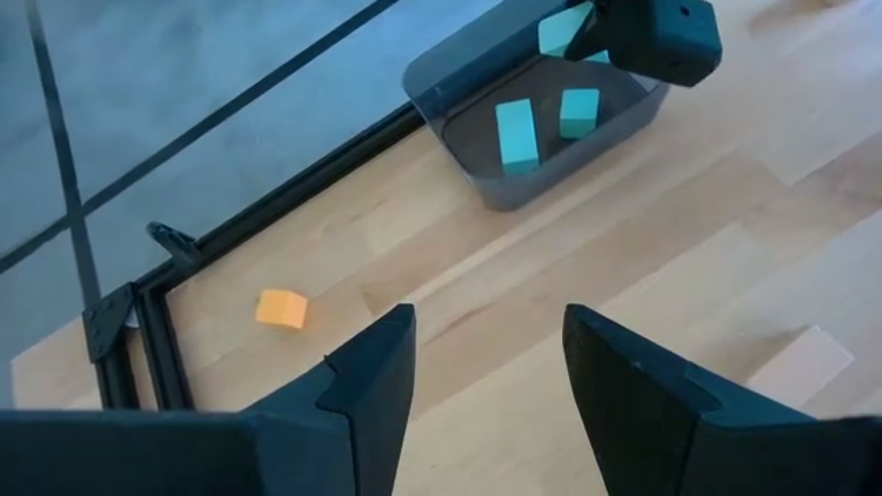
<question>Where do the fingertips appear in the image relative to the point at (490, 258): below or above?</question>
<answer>Below</answer>
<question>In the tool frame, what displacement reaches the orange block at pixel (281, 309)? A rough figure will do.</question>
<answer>Left: 15 centimeters, down: 12 centimeters, forward: 25 centimeters</answer>
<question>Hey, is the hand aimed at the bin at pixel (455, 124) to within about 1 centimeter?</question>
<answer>No</answer>
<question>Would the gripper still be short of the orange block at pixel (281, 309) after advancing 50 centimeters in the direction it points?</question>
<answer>No</answer>
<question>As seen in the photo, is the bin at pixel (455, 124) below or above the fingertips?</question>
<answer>Above</answer>
